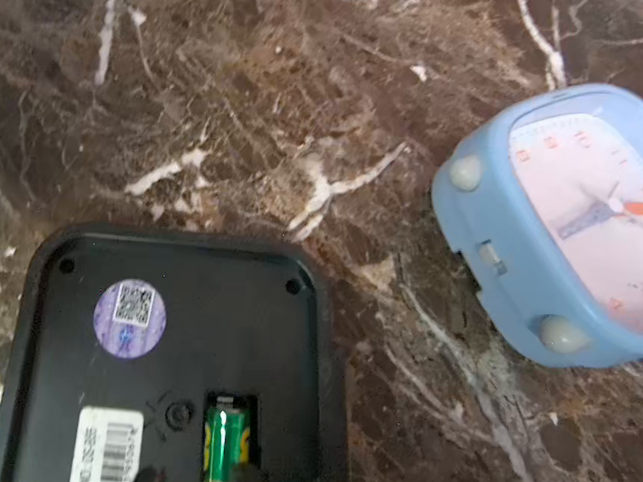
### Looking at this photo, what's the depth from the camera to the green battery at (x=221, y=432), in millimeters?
The green battery at (x=221, y=432) is at a depth of 152 millimetres.

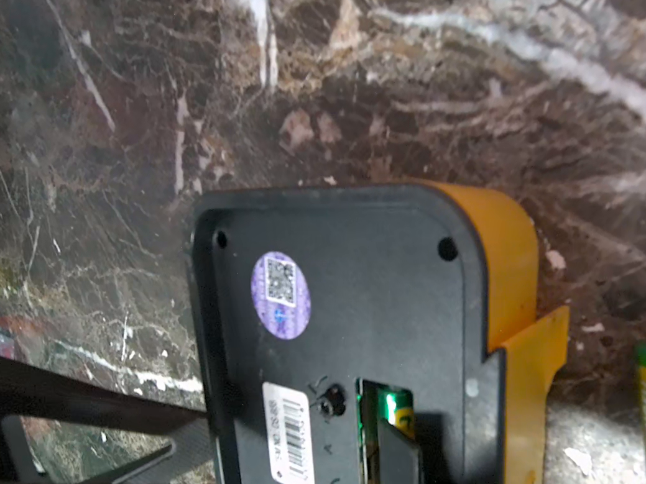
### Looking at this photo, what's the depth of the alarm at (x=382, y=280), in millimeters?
The alarm at (x=382, y=280) is at a depth of 97 millimetres.

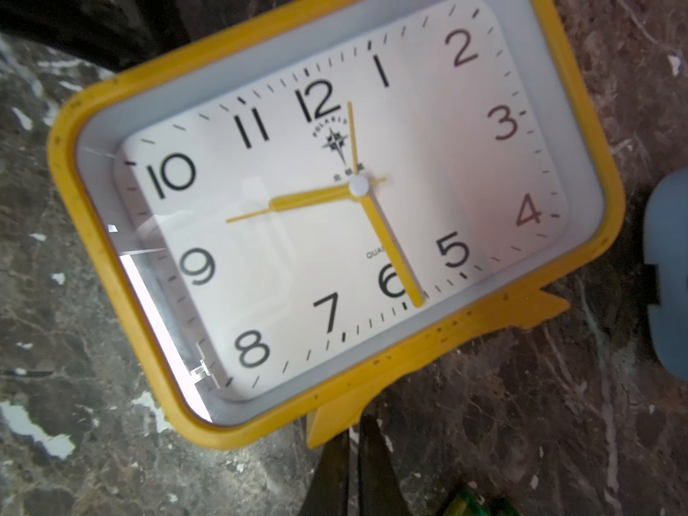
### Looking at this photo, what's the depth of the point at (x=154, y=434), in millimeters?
The point at (x=154, y=434) is at a depth of 116 millimetres.

